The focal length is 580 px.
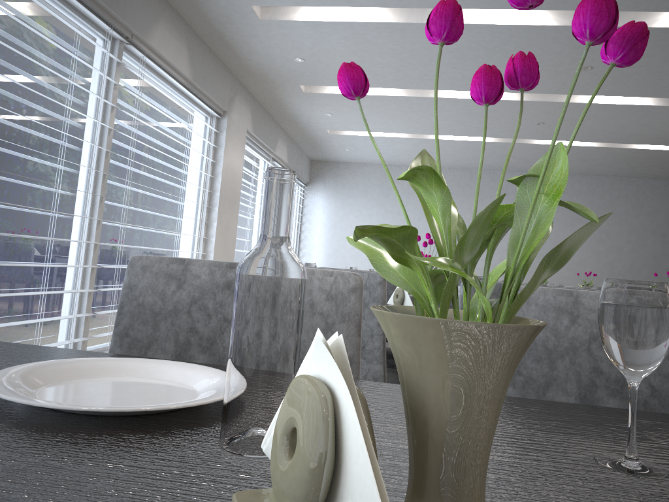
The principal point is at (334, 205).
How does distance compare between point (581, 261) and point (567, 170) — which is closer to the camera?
point (567, 170)

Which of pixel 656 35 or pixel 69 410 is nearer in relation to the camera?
pixel 69 410

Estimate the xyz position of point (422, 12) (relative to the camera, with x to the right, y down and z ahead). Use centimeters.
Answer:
(61, -135, 404)

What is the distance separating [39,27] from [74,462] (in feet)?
10.2

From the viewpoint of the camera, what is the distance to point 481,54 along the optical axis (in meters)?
4.51

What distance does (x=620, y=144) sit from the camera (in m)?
7.11

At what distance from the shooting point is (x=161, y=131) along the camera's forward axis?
4.13 metres

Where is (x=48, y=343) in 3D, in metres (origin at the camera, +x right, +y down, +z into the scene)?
(-1.58, 0.76, 3.19)

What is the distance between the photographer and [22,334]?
9.77 feet

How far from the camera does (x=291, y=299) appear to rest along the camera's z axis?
0.40 m

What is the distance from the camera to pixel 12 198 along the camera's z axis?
2.84 m

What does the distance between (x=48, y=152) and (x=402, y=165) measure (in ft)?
22.5

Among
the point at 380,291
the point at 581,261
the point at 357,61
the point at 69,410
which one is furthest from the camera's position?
the point at 581,261

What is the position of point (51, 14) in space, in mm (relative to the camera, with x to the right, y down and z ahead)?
(-1426, -966, 2914)

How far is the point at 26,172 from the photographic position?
293 cm

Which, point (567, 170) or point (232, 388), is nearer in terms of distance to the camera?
point (567, 170)

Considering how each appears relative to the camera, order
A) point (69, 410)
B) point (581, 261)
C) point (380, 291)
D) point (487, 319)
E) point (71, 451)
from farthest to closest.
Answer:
point (581, 261), point (380, 291), point (69, 410), point (71, 451), point (487, 319)

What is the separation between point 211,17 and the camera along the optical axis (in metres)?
4.23

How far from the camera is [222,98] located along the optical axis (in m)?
5.21

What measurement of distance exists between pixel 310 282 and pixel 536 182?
2.10ft

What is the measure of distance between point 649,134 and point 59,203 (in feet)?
19.7

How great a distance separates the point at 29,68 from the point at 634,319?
3133 millimetres

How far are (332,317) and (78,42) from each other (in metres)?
3.04
